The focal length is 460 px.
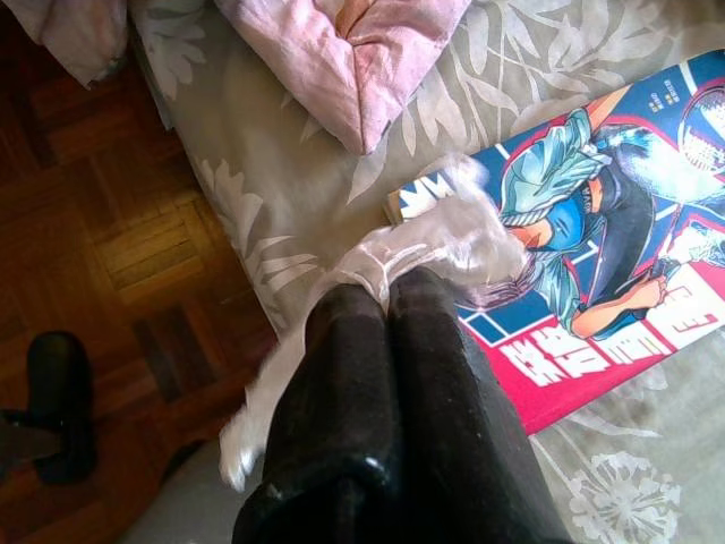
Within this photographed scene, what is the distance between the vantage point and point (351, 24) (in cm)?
24.1

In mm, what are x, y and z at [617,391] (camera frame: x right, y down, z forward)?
(151, 73, 264)

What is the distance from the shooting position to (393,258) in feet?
0.358

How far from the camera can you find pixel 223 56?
261 millimetres

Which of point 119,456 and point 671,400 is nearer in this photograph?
point 671,400

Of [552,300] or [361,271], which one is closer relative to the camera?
[361,271]

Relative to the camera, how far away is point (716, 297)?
0.271 m

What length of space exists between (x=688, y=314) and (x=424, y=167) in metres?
0.179

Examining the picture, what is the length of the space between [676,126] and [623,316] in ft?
0.384

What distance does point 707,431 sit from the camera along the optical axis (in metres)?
0.272

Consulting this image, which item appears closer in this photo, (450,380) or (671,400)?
(450,380)

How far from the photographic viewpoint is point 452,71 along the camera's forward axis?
263 mm

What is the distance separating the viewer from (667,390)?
269 millimetres

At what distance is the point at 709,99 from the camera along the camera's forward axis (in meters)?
0.270

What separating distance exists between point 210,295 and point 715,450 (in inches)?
23.61

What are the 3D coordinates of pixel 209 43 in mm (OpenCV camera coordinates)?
(-87, -129, 263)

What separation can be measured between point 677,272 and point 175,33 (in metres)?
0.330

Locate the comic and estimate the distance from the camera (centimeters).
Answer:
[612, 227], 26.1 centimeters
